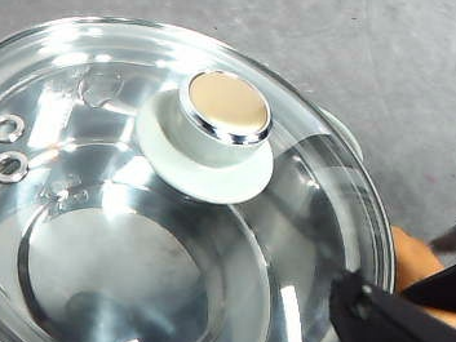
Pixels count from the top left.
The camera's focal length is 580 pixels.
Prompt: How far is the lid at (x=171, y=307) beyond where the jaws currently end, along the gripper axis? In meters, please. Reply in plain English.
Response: Something like 0.222 metres.

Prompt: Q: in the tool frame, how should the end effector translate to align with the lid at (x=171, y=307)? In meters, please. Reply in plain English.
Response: It needs 0.004 metres right and 0.150 metres down.

